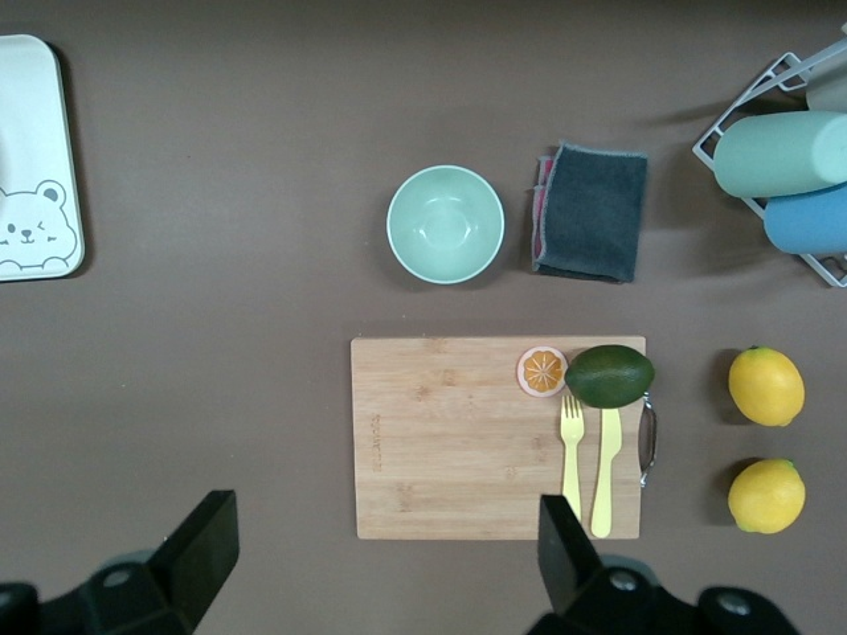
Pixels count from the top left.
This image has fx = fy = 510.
Question: teleop here, will the pale green bowl fit between the pads at 20 centimeters open?
Answer: Yes.

Question: Work out how far the cutting board at (x=459, y=453) is from the orange slice at (x=543, y=367).
Answer: Between the cutting board at (x=459, y=453) and the orange slice at (x=543, y=367), the distance is 13.7 centimeters.

